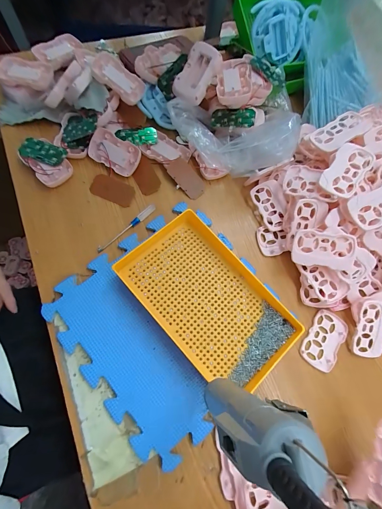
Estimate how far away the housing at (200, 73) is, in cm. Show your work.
Opposite edges: (213, 47), (184, 101)
Real size across the view ≈ 9.9 cm
Size in the image = √((213 − 184)² + (101 − 47)²) = 61 px
Focal length ≈ 250 px
Distance = focal length × real size / size in the image = 250 × 9.9 / 61 = 40.6 cm
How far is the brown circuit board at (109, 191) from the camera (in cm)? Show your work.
Opposite edges: (93, 180), (134, 197)
Real size across the view ≈ 7.6 cm
Size in the image = √((134 − 93)² + (197 − 180)²) = 44 px
Distance = focal length × real size / size in the image = 250 × 7.6 / 44 = 43.2 cm
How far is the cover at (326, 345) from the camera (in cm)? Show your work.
Opposite edges: (337, 315), (312, 366)
Real size across the view ≈ 8.8 cm
Size in the image = √((337 − 312)² + (366 − 315)²) = 57 px
Distance = focal length × real size / size in the image = 250 × 8.8 / 57 = 38.6 cm
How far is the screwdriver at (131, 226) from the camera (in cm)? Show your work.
Opposite edges: (97, 252), (154, 206)
Real size across the view ≈ 11.9 cm
Size in the image = √((154 − 97)² + (252 − 206)²) = 73 px
Distance = focal length × real size / size in the image = 250 × 11.9 / 73 = 40.8 cm
